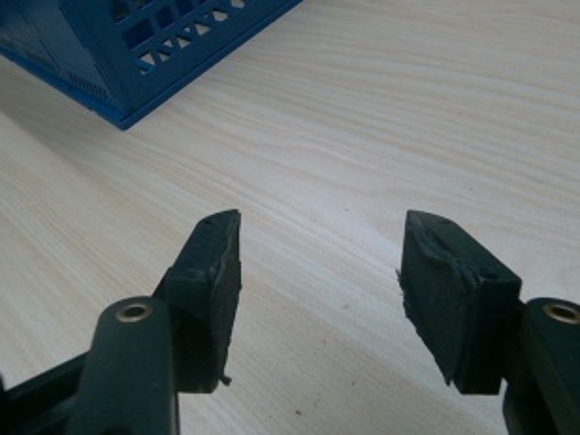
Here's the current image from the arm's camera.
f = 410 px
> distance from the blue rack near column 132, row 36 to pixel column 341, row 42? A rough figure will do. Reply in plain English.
The real-world distance between the blue rack near column 132, row 36 and pixel column 341, row 42 is approximately 14 centimeters.
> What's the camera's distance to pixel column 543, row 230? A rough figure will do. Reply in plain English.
From the viewpoint of this photo, pixel column 543, row 230 is 17 centimeters away.
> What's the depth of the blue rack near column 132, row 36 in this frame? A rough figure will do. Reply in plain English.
In camera coordinates, the blue rack near column 132, row 36 has a depth of 27 centimeters.
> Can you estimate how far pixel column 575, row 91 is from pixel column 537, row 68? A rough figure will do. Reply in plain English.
The Euclidean distance from pixel column 537, row 68 to pixel column 575, row 91 measures 3 centimeters.
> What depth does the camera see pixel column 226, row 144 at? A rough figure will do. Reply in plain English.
The image puts pixel column 226, row 144 at a depth of 25 centimeters.
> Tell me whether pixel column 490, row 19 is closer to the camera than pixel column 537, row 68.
no
